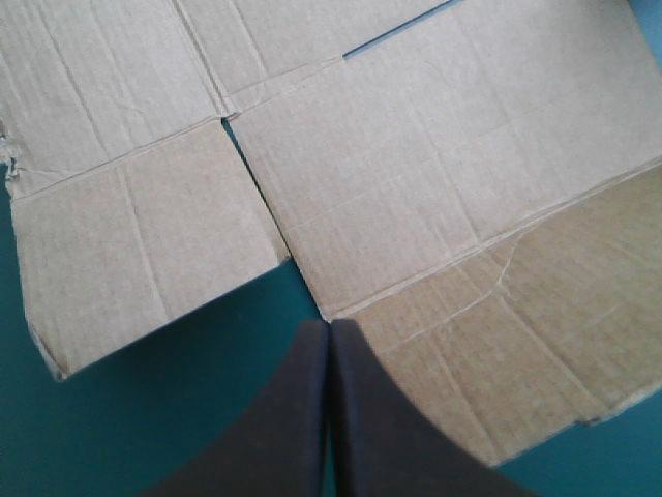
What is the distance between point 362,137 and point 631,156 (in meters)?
0.112

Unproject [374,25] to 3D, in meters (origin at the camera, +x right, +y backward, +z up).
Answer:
(0.021, -0.221, 0.085)

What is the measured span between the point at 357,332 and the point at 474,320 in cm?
12.3

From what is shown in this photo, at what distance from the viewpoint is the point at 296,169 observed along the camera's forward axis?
0.225 meters

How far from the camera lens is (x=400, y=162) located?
0.728 ft

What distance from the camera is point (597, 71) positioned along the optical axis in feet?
0.711

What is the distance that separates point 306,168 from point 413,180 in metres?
0.047

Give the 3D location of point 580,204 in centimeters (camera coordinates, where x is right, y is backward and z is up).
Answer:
(10.6, -21.6, 0.8)

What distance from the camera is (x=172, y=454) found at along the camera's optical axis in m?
0.230

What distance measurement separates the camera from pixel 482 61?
0.718 ft

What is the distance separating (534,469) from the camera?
22.1cm

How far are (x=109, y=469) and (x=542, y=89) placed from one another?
252mm

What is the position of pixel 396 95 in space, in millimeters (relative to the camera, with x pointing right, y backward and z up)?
(30, -221, 55)

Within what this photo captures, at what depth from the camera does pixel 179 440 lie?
0.753 feet

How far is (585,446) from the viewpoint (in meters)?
0.220

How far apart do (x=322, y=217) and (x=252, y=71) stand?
0.071m

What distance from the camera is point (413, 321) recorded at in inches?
8.78

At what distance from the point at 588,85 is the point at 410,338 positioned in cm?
13.1
